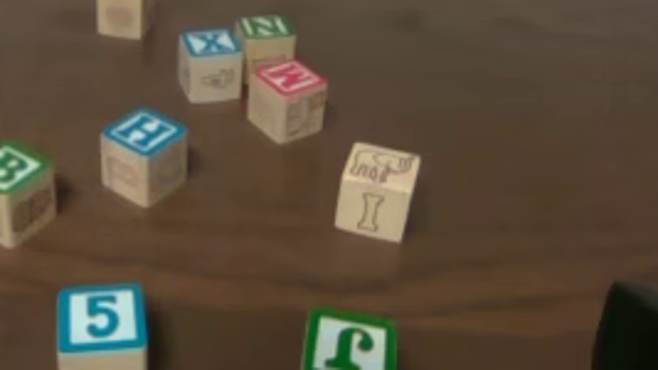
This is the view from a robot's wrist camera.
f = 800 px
Input: What's the range from the camera to the point at (343, 122) (millimeters)? Format: JSON
Output: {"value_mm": 444}
Input: So how far away from us is the point at (568, 139) in this picture (millimeters)? Format: JSON
Output: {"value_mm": 457}
Input: Please determine how far apart the point at (568, 139) and the point at (656, 146) are. [millimeters] Format: JSON
Output: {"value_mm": 45}
Input: From where this photo was taken, how far away is the point at (3, 203) (millimeters)? Format: JSON
Output: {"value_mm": 319}
Input: Depth ordering question: the point at (99, 53) in front of the point at (572, 314) relative to the camera? Format: JSON
Output: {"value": false}
Input: What's the range from the camera to the point at (656, 146) (millimeters)? Format: JSON
Output: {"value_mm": 461}
